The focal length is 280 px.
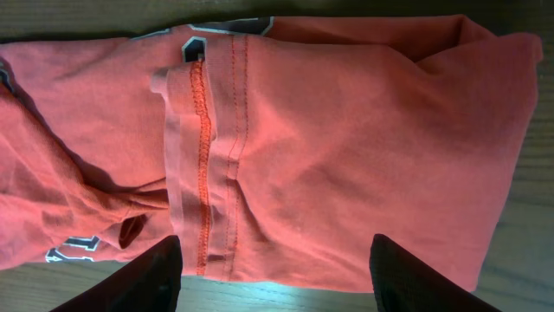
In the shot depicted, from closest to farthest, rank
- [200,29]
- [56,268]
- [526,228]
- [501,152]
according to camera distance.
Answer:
[501,152] < [200,29] < [526,228] < [56,268]

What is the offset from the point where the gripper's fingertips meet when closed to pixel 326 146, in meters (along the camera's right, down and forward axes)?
(0.028, -0.040, 0.057)

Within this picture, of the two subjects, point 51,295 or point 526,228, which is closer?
point 526,228

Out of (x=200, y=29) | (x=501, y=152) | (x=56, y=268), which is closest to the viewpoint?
(x=501, y=152)

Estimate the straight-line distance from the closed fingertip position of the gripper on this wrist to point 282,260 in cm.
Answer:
9.9

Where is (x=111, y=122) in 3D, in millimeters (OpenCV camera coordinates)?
(-105, -21, 180)

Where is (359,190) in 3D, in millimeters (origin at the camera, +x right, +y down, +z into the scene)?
(48, 20, 157)

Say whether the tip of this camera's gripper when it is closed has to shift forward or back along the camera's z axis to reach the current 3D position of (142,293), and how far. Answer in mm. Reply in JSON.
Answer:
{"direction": "back", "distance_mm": 25}

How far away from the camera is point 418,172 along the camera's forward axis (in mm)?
145

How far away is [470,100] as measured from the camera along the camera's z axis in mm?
134

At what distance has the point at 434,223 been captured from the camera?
0.157 m

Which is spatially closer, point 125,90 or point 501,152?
point 501,152

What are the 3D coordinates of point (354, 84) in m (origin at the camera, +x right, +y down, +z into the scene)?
(0.039, -0.034, 0.138)

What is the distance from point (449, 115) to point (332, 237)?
9.2cm

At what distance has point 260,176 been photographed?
0.545 feet

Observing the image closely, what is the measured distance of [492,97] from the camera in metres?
0.132

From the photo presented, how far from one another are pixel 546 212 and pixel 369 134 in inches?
5.45

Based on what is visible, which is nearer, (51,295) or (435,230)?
(435,230)

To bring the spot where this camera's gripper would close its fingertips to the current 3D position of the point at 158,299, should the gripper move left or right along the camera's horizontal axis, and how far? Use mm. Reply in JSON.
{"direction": "left", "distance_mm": 33}

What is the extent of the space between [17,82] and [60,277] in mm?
180

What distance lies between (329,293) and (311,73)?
17.4 cm

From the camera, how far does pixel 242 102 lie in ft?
0.489

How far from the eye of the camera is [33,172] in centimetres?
20.0

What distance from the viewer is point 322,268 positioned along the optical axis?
0.187 m

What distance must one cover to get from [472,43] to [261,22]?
4.13 inches

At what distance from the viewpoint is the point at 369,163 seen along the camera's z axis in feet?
0.492

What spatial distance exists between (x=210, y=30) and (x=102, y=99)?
84mm
